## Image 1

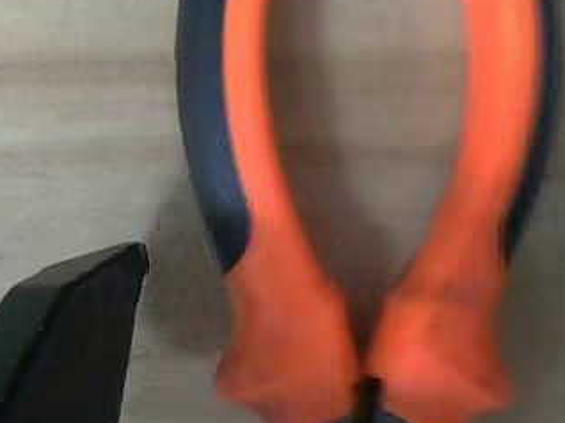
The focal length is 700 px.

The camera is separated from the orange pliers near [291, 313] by 9.7 centimetres.
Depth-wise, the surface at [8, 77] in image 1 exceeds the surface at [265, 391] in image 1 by 2.0 centimetres.
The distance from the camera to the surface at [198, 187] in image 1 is 10.2 centimetres.
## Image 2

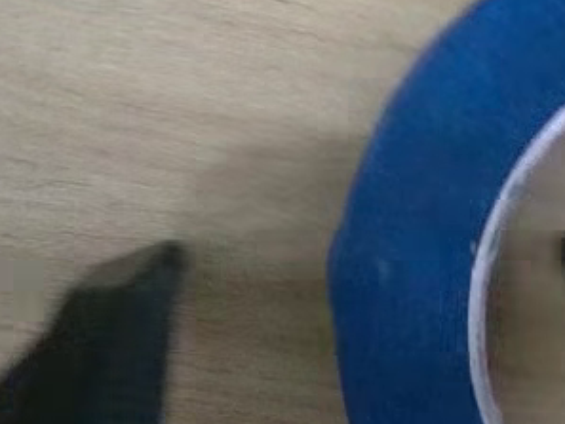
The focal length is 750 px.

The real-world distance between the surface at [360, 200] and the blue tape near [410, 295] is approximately 1.5 centimetres.
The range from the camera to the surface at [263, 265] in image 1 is 9.8 centimetres.
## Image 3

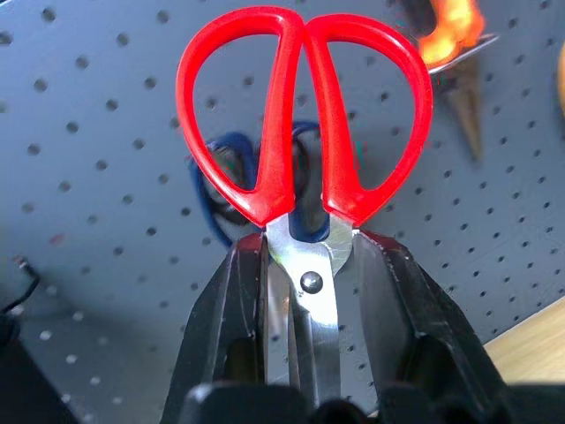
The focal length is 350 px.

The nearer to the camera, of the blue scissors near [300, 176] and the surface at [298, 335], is the surface at [298, 335].
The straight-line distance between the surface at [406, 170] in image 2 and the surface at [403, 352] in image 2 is 2.5 centimetres.
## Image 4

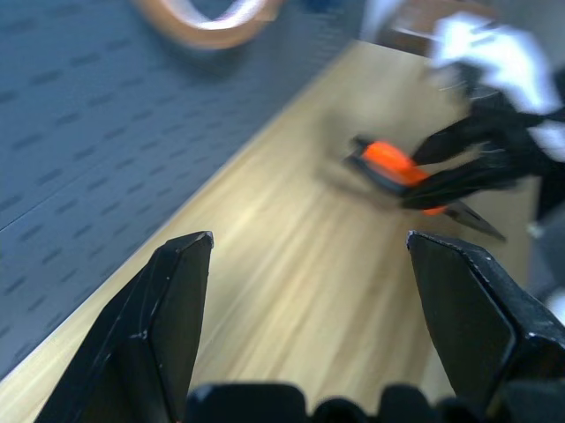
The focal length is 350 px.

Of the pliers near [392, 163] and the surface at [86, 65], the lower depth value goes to the surface at [86, 65].
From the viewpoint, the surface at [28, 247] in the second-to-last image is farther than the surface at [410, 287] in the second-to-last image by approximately 14.7 centimetres.
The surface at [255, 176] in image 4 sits 36.3 centimetres from the camera.
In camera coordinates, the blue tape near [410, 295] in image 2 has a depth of 10.1 centimetres.
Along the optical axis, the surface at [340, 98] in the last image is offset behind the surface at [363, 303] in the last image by 18.8 centimetres.
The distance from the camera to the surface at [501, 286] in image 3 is 32.0 centimetres.
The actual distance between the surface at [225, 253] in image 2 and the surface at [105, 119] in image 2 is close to 2.6 centimetres.
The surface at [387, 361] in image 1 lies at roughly 9.8 centimetres from the camera.
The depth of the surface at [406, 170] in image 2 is 10.3 centimetres.
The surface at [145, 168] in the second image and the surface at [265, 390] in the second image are 3.7 centimetres apart.
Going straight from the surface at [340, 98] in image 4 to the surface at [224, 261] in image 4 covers 28.5 centimetres.
